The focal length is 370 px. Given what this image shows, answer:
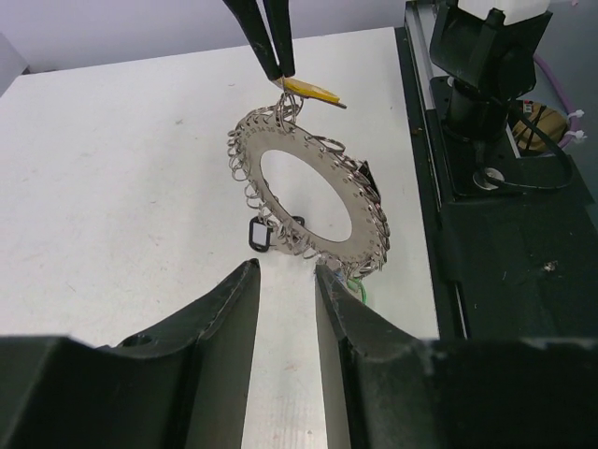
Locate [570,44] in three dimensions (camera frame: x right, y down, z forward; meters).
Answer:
(0.366, -0.246, 0.486)

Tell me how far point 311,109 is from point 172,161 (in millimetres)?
199

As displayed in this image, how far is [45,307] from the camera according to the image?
0.39m

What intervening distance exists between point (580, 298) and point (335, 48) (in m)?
0.47

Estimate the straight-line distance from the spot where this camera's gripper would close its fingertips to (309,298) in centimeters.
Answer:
20.4

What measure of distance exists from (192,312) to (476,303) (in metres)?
0.29

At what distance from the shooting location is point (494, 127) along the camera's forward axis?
0.39 m

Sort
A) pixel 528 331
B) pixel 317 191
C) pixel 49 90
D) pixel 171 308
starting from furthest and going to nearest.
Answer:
1. pixel 49 90
2. pixel 317 191
3. pixel 171 308
4. pixel 528 331

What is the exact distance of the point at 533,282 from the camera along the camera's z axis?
31.8cm

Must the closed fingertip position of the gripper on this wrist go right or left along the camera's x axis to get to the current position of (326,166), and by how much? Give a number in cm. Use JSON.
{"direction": "right", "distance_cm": 2.2}

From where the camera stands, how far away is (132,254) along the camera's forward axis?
0.41 meters

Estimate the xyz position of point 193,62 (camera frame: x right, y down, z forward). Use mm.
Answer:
(-175, -283, 620)

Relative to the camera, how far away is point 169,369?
0.164 ft

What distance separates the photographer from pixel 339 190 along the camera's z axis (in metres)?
0.23

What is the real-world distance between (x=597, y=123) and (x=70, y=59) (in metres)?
0.87

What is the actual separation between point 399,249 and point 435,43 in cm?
19.8

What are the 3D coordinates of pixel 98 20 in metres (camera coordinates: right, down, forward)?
(-0.355, -0.373, 0.649)

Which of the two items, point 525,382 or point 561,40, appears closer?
point 525,382

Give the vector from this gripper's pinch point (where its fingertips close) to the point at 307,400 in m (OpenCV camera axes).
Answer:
(0.014, 0.123, 0.148)

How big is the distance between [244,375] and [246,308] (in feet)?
0.07

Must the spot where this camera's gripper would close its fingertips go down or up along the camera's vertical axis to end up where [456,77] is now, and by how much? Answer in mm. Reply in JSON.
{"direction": "up", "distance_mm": 159}

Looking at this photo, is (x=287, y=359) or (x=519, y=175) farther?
(x=519, y=175)

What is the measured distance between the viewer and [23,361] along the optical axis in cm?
3.3

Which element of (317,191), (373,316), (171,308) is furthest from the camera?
(317,191)

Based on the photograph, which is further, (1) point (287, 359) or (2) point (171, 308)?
(2) point (171, 308)

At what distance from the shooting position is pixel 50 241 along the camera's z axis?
1.455 feet

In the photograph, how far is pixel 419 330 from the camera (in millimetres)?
315
